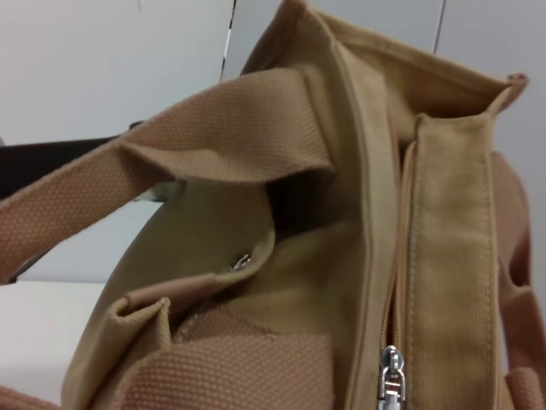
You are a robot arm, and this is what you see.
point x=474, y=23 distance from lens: 558 mm
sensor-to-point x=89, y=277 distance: 812 mm
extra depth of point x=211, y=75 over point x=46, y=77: 168 mm
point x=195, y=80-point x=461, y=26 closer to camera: point x=461, y=26
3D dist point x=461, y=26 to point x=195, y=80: 410 mm
